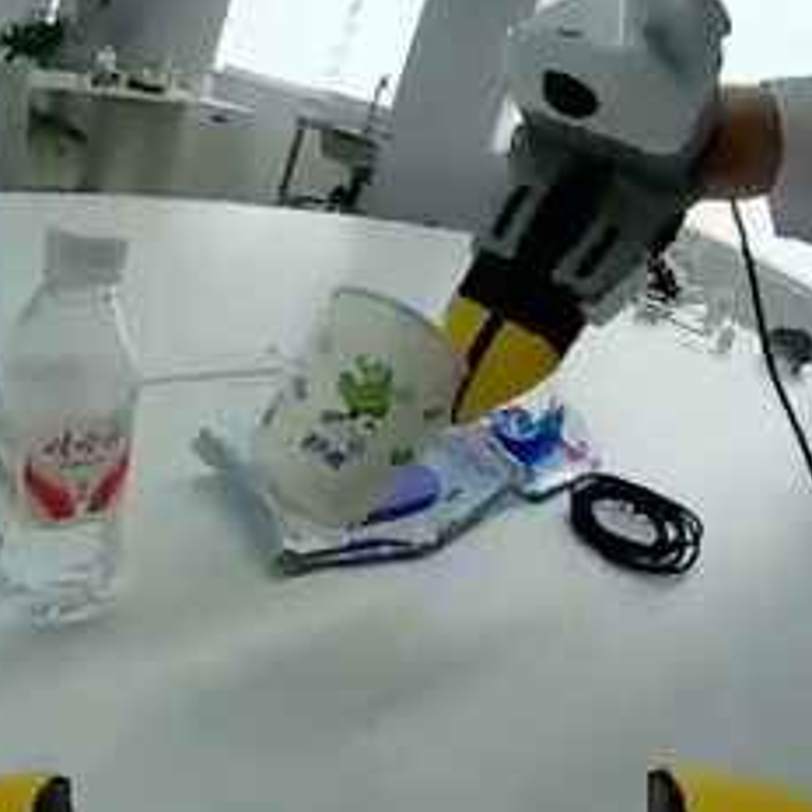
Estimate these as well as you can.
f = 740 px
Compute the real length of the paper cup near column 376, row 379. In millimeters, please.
87
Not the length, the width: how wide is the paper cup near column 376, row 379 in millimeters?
59
